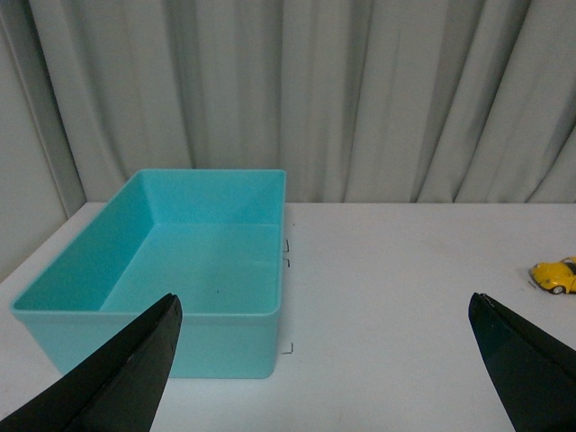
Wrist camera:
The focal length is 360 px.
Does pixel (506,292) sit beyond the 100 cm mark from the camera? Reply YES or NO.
NO

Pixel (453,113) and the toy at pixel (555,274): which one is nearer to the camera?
the toy at pixel (555,274)

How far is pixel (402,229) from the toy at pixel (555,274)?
24.1 cm

